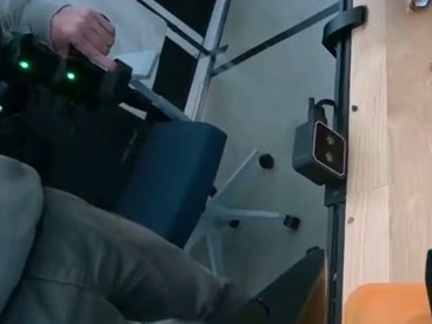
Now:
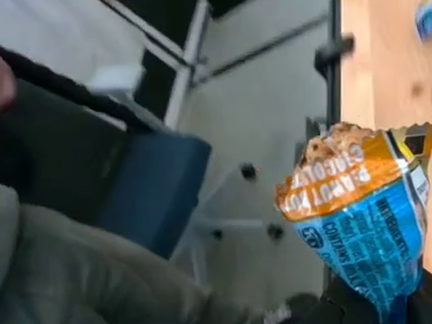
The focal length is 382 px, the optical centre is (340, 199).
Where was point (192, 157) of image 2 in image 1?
[207, 145]
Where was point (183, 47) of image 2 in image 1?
[203, 35]
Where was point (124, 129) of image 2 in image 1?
[143, 117]
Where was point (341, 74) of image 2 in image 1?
[352, 51]
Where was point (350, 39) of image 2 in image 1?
[361, 10]
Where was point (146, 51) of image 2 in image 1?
[166, 38]
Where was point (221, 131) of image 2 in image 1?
[240, 119]
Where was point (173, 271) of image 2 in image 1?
[189, 260]
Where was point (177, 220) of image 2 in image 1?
[191, 210]
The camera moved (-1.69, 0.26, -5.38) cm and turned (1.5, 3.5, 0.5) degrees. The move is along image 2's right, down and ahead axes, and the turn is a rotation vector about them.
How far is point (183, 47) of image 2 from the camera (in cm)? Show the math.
Same point in image 1: (203, 35)
Lens distortion: small
Corrected for the turn = (203, 35) rotated by (-1.5, -3.5, -0.5) degrees = (176, 44)
Shift in x = 176 - 183 = -7 px, too small to triangulate
Estimated depth ≈ 270.9 cm
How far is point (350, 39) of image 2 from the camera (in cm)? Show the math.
Same point in image 1: (361, 10)
Lens distortion: small
Corrected for the turn = (361, 10) rotated by (-1.5, -3.5, -0.5) degrees = (336, 22)
Shift in y = 22 - 39 = -17 px
Pixels from centre = 22 - 199 = -177 px
Depth = (focal length * move down - pixels from centre * move ahead) / shift = (382 * 0.26 - (-177) * (-5.38)) / (-17) = (99.32 - 952.26) / (-17) = -852.94 / (-17) = 50.2 cm
